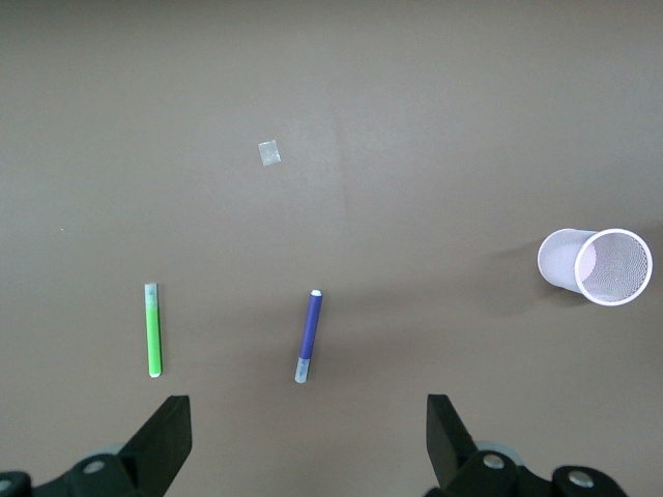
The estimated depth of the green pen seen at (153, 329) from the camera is 0.54 metres.
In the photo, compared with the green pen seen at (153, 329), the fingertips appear lower.
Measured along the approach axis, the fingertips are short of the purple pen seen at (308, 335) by 0.37 metres.
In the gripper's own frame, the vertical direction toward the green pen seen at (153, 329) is down.
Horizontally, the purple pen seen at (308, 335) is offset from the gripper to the left.
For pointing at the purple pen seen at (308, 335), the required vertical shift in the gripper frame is down.
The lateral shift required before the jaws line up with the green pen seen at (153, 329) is 0.23 metres to the left.
